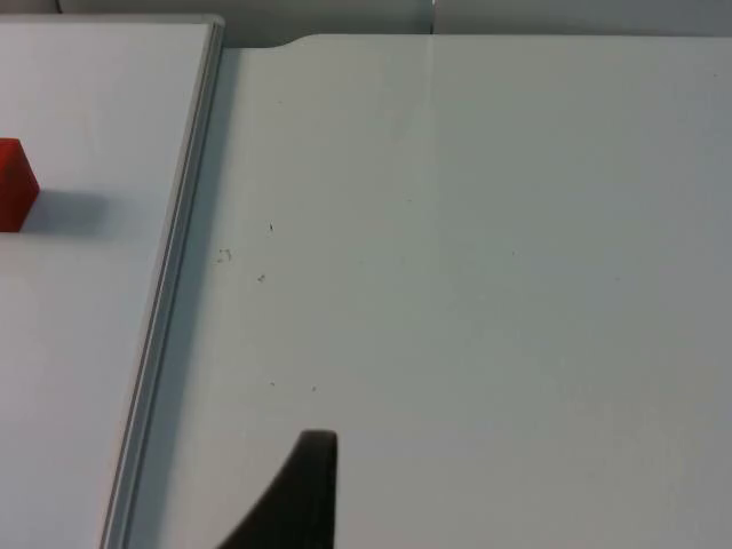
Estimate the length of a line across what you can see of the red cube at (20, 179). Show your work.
Actual size ≈ 6.4 cm
Endpoints: (20, 142), (20, 229)
Size in pixels = 229 - 142 = 87 px
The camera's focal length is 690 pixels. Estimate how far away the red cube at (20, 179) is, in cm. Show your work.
Depth = focal length · actual size / size in pixels = 690 · 6.4 / 87 = 50.8 cm
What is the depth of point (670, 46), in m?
0.705
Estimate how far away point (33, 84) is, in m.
0.645
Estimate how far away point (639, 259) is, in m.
0.516
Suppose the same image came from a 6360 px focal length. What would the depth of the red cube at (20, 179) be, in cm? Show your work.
Depth = focal length · actual size / size in pixels = 6360 · 6.4 / 87 = 467.9 cm
